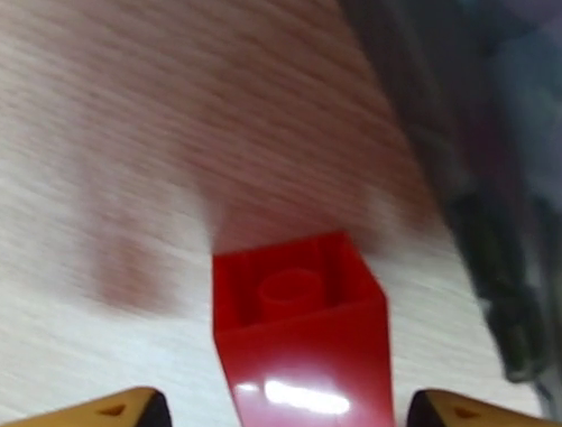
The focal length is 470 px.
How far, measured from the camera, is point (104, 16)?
0.282 ft

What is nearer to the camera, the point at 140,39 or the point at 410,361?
the point at 140,39

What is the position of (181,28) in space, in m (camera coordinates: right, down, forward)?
(-0.020, -0.037, 0.089)

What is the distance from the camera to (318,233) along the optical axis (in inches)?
4.30

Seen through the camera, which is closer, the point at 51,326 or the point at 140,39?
the point at 140,39

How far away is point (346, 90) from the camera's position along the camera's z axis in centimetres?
9.8

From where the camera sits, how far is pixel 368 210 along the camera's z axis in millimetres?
109

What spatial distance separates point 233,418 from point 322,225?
0.064m

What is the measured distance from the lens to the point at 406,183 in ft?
0.354

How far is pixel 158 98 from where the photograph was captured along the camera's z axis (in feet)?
0.307

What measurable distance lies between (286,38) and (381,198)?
4.2 centimetres

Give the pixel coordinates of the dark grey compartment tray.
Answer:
(528, 54)

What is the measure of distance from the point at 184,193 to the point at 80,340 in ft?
0.164

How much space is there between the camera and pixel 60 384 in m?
0.116

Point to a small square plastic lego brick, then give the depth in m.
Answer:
(297, 340), 0.081 m

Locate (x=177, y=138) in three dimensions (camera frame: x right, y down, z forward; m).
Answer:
(-0.022, -0.016, 0.097)

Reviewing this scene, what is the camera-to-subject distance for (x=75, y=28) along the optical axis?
0.281 feet

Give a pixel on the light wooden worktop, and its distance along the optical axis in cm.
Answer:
[0, 110], 8.9 cm

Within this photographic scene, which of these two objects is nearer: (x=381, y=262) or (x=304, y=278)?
(x=304, y=278)

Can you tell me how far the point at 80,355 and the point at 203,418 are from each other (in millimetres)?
39
